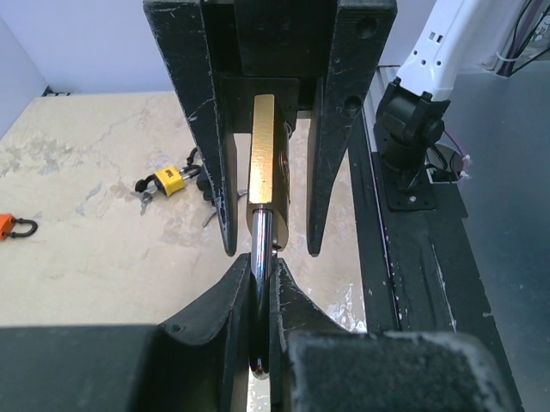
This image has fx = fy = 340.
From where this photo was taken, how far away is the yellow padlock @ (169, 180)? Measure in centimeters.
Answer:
About 54.4 cm
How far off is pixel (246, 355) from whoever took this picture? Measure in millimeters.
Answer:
About 97 mm
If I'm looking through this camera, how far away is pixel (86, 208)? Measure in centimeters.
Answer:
About 55.6 cm
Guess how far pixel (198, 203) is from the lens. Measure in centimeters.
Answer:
About 54.6 cm
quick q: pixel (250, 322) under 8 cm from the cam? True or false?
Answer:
False
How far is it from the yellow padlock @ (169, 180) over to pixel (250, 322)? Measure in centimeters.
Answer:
About 47.1 cm
